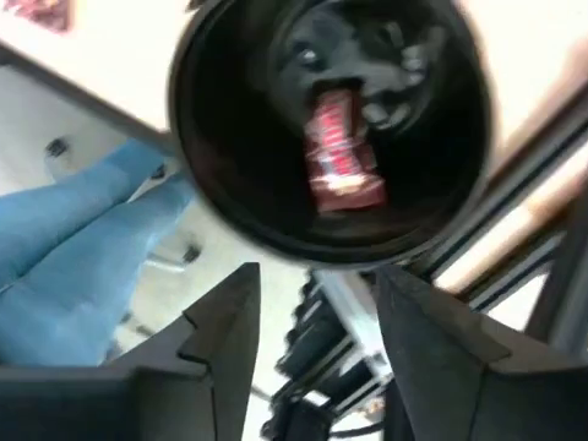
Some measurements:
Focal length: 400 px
Tell me whether the jaws would still fall short of the dark red-brown candy at pixel column 337, row 154 once pushed 30 cm along their axis.
(A) No
(B) Yes
A
My fingers vs the dark red-brown candy at pixel column 337, row 154: how far apart, left to right?
Right: 1.7 cm.
